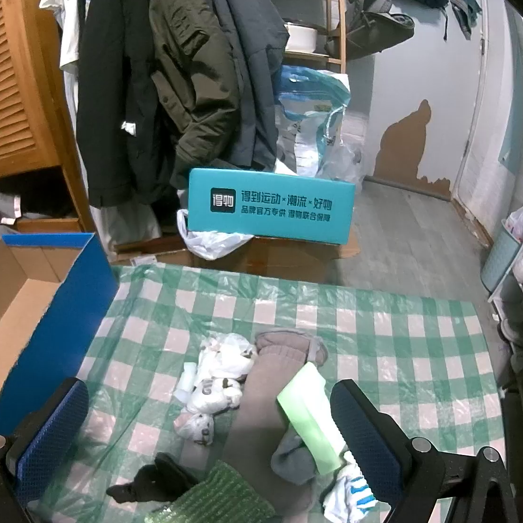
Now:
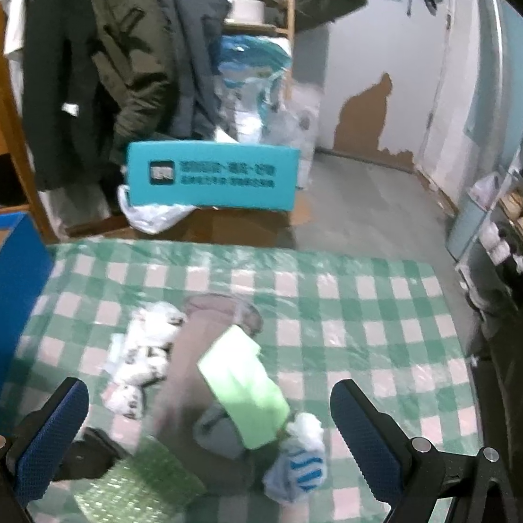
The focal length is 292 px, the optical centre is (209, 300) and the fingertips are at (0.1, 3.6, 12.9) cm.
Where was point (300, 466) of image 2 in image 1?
[359, 491]
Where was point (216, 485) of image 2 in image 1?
[283, 508]
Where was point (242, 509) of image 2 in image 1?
out of view
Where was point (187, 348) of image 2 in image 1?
[262, 381]
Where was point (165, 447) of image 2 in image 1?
[237, 472]
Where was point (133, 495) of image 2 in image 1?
[204, 518]
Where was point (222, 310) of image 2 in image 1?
[295, 346]
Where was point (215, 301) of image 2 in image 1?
[289, 338]
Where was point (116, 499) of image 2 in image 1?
[187, 521]
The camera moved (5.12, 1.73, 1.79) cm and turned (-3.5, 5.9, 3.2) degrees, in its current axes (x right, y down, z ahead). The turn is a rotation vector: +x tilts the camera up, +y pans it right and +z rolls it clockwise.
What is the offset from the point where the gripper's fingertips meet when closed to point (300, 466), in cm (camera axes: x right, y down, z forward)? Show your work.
In image 1: (359, 491)
Lens distortion: too large to triangulate
Estimated depth ≈ 21.1 cm
Right of the camera ≈ 7.8 cm
Down from the camera ≈ 14.2 cm
Offset = (right, down, depth) - fingertips = (7.8, 14.2, 21.1) - (0.1, 3.6, 12.9) = (7.7, 10.6, 8.2) cm
Would the fingertips close on that exact spot? no
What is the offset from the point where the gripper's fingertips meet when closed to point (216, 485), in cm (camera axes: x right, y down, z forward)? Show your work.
In image 1: (283, 508)
Lens distortion: too large to triangulate
Estimated depth ≈ 22.8 cm
Right of the camera ≈ 0.6 cm
Down from the camera ≈ 16.9 cm
Offset = (right, down, depth) - fingertips = (0.6, 16.9, 22.8) - (0.1, 3.6, 12.9) = (0.5, 13.3, 9.9) cm
Would the fingertips close on that exact spot? no
